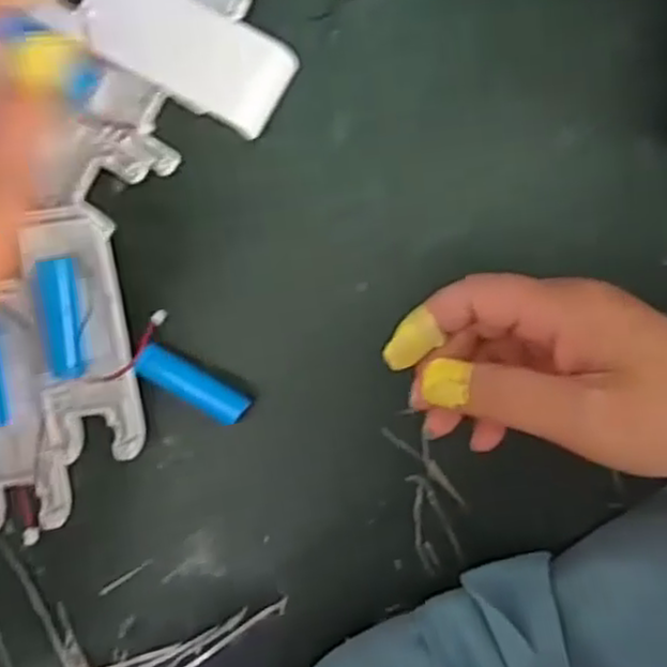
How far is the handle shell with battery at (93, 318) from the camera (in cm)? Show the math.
Edge pixels: (76, 205), (121, 461)
Real size ≈ 10.9 cm
Size in the image = √((121 − 76)² + (461 − 205)²) = 260 px
Focal length ≈ 770 px
Distance from the camera = focal length × real size ÷ size in the image = 770 × 10.9 ÷ 260 = 32.3 cm
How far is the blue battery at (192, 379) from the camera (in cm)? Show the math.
Edge pixels: (139, 355), (245, 414)
Real size ≈ 5.2 cm
Size in the image = √((245 − 139)² + (414 − 355)²) = 121 px
Distance from the camera = focal length × real size ÷ size in the image = 770 × 5.2 ÷ 121 = 33.1 cm
